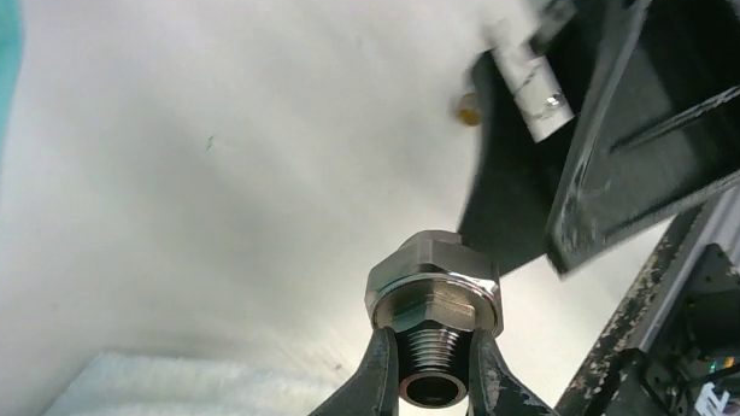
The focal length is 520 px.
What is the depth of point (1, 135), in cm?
25.9
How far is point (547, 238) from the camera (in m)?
0.145
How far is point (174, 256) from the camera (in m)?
0.293
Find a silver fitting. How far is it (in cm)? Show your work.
Pixel: (434, 283)
Opposite edges: (397, 333), (499, 294)
Span in the image = sqrt((499 - 397)^2 + (333 - 294)^2) = 109 px
True span ≈ 3.0 cm
Distance from the camera = focal length * true span / span in the image = 520 * 3.0 / 109 = 14.3 cm
